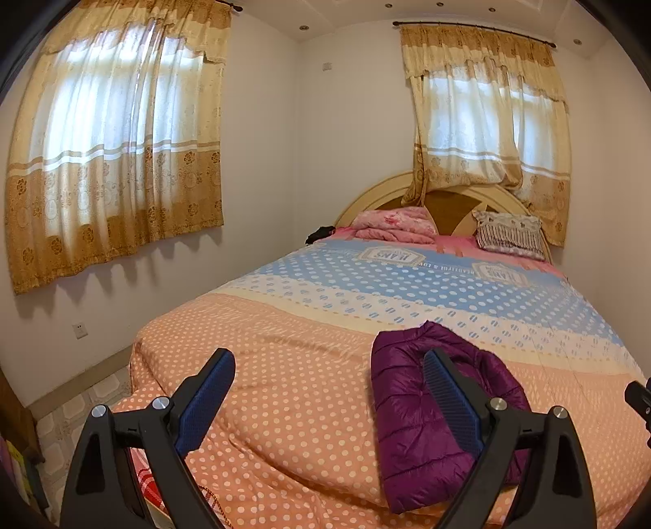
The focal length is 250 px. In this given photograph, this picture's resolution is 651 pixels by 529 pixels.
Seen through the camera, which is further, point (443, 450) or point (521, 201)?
point (521, 201)

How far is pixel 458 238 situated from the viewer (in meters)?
1.699

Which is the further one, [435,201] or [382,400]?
[435,201]

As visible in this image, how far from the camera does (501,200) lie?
154.7cm

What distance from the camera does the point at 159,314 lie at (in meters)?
1.396

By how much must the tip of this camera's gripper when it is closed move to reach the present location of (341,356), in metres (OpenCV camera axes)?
(0.030, 0.131, 0.401)

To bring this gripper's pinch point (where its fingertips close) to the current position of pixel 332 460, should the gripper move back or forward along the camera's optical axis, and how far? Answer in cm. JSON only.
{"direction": "forward", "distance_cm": 16.3}

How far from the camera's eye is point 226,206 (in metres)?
1.734

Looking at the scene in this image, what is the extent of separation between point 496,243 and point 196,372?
181.0 cm

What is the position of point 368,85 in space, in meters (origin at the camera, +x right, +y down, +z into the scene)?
(0.368, -1.756, 1.738)

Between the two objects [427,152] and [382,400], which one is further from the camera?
[427,152]

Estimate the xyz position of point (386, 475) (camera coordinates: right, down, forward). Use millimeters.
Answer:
(73, 246, 240)

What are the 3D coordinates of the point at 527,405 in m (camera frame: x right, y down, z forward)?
(0.310, 0.194, 0.260)

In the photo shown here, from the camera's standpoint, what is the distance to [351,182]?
2133 millimetres

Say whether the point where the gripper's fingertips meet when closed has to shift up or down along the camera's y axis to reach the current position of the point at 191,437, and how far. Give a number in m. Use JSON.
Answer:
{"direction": "down", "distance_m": 0.018}

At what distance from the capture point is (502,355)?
0.491 meters

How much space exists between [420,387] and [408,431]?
3.22 inches

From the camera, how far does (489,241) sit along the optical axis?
147.2 centimetres

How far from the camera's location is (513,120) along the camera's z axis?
1.262m

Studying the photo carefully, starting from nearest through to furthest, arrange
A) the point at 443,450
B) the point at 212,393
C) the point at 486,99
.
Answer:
the point at 212,393 < the point at 443,450 < the point at 486,99

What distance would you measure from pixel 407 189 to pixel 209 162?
60.28 inches

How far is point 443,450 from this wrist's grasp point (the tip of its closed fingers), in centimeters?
24.6

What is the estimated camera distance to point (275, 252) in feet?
7.797

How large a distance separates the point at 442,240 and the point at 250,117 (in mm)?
1787

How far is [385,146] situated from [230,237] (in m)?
1.483

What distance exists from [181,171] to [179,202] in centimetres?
20.4

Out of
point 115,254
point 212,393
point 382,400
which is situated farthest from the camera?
point 115,254
